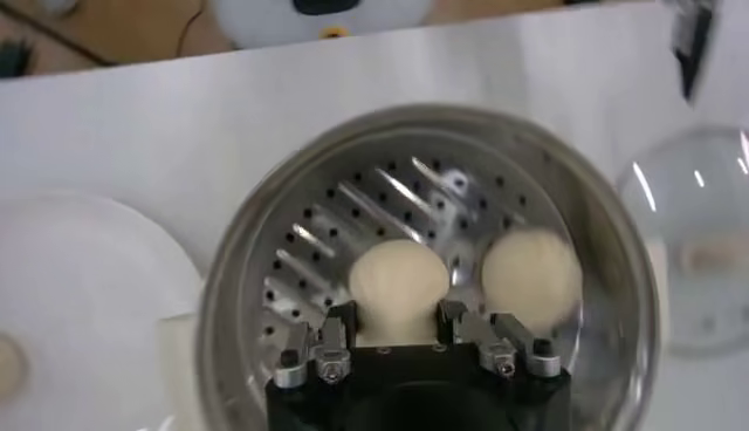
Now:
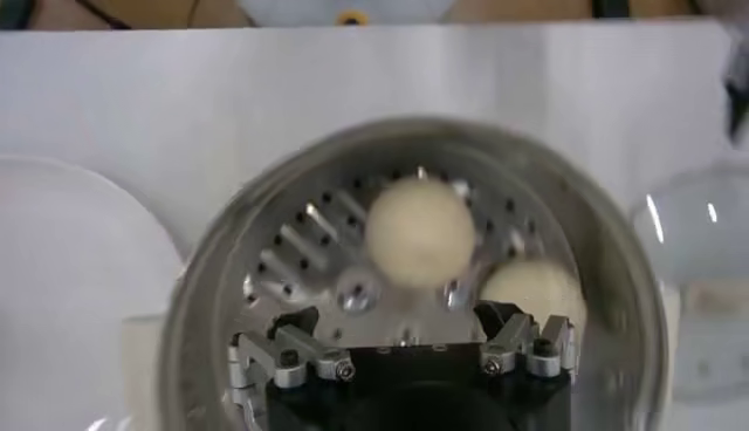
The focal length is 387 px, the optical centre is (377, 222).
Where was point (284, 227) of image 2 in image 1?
[295, 224]
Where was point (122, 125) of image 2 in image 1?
[131, 152]
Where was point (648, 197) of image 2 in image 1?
[635, 164]
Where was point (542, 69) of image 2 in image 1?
[519, 57]
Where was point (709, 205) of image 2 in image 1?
[695, 169]
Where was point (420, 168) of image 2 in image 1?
[413, 157]
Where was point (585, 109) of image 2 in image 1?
[564, 90]
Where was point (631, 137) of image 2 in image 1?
[611, 111]
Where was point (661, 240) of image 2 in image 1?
[653, 205]
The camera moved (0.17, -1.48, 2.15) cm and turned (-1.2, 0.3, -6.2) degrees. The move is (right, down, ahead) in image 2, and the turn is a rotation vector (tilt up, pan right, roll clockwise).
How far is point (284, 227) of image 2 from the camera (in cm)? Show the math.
Match in image 1: (295, 224)
Lens distortion: small
Without the rotation = (295, 224) rotated by (1.2, -0.3, 6.2) degrees = (294, 207)
Shift in y = 207 - 227 = -20 px
Pixels from centre = 207 - 222 = -15 px
Depth = (focal length * move down - pixels from centre * move ahead) / shift = (387 * (-1.48) - (-15) * 2.15) / (-20) = (-572.76 - (-32.25)) / (-20) = -540.51 / (-20) = 27.0 cm
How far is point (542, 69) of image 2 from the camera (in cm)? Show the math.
Match in image 1: (519, 57)
Lens distortion: small
Without the rotation = (519, 57) rotated by (1.2, -0.3, 6.2) degrees = (535, 64)
Shift in x = 535 - 542 = -7 px, too small to triangulate
Depth ≈ 42.6 cm
